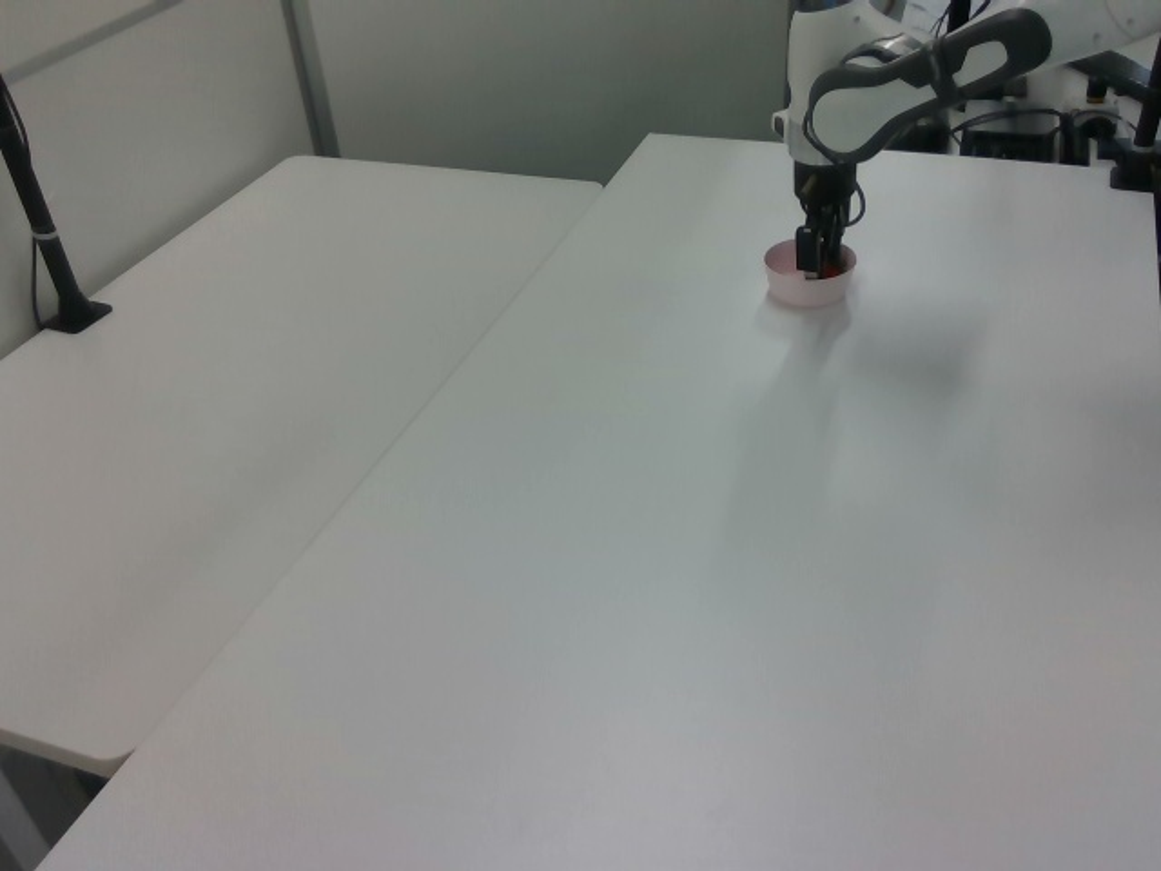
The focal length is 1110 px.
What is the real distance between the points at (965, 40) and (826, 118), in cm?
15.7
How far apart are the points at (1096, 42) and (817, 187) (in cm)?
36.8
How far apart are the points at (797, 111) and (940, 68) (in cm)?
23.4
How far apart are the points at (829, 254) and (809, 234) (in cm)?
13.4
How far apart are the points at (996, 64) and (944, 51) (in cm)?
5.1
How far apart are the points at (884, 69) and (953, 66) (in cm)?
7.3
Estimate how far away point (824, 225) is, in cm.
134.5
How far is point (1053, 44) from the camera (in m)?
1.008
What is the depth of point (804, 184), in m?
1.325
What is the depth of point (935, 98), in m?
1.077
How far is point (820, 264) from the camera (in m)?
1.368
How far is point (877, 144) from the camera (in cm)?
113.9
